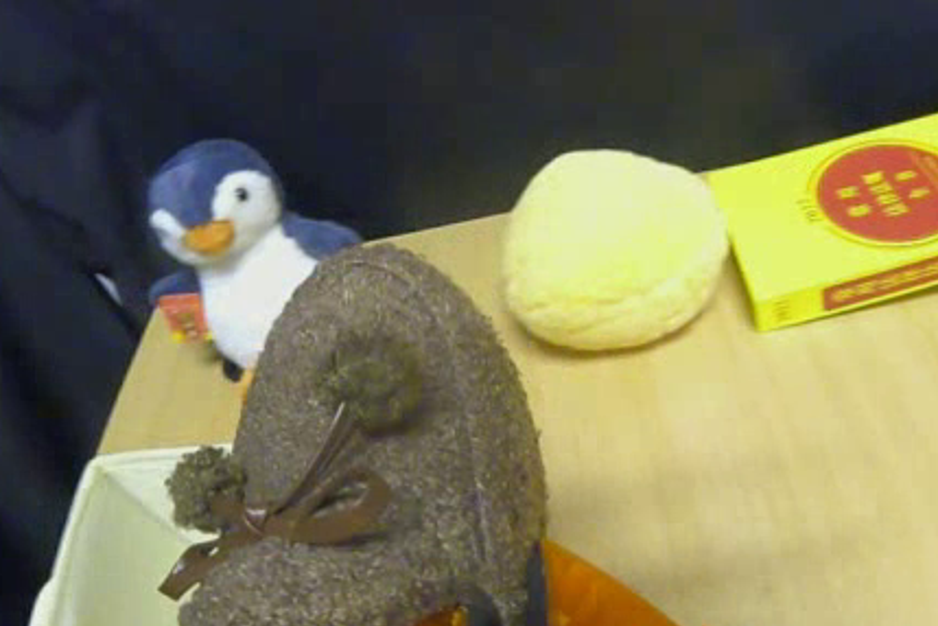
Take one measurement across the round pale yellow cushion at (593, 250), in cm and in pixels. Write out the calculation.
Physical span ≈ 15.9 cm
Opposite edges: (501, 250), (729, 250)
Span in pixels = 729 - 501 = 228 px
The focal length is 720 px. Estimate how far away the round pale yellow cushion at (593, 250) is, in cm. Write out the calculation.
Distance = focal length · physical span / span in pixels = 720 · 15.9 / 228 = 50.2 cm
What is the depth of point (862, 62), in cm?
66.4
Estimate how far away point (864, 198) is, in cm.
52.5
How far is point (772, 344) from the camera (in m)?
0.50
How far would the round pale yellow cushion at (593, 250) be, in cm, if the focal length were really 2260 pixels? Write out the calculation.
Distance = focal length · physical span / span in pixels = 2260 · 15.9 / 228 = 157.6 cm
